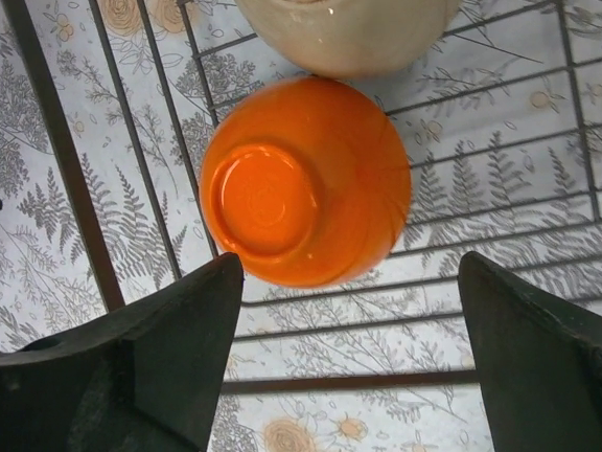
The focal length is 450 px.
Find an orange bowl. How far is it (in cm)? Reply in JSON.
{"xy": [306, 166], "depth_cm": 19.6}
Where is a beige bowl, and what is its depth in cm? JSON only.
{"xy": [349, 7], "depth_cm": 17.1}
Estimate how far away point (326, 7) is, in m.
0.17
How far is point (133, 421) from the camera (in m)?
0.08
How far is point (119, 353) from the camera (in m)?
0.07
